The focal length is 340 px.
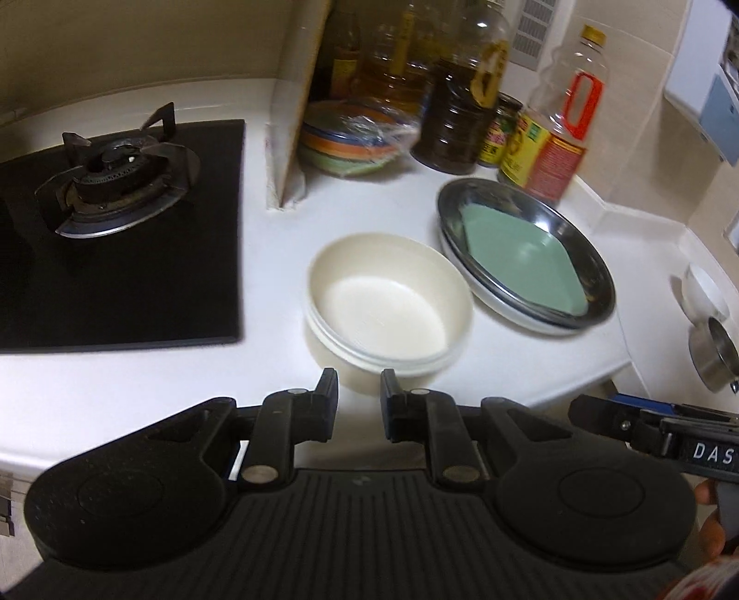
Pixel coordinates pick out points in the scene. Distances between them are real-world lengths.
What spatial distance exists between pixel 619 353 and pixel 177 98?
2.470 ft

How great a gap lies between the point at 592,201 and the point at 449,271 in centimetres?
36.8

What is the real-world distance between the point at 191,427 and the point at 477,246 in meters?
0.311

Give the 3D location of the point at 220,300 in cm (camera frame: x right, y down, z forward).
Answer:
(-10.9, 0.6, 25.1)

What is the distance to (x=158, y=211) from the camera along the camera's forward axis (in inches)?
11.79

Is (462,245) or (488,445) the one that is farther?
(462,245)

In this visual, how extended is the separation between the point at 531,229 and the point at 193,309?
0.364 meters

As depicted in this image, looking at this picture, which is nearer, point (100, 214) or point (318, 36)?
point (318, 36)

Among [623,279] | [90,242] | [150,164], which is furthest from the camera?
[623,279]

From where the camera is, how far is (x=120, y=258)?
0.840 ft

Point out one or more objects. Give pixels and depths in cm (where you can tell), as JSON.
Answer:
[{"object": "gas stove", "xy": [120, 185], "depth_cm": 28.5}, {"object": "white plate", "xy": [490, 300], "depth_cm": 27.0}, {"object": "square green plate", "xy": [522, 259], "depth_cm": 34.4}, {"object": "steel bowl", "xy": [714, 356]}, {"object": "steel dish", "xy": [596, 277], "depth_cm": 31.0}, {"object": "cardboard sheet", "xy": [296, 116], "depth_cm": 27.3}]

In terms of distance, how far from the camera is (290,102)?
0.303 meters

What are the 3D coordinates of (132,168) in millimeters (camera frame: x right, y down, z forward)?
(-241, -131, 287)

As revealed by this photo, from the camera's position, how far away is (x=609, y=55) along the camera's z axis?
33.1 centimetres

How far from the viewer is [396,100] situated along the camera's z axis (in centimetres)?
45.8

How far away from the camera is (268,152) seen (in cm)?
42.2

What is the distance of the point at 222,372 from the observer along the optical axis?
0.217m

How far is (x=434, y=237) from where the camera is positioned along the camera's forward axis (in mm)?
361
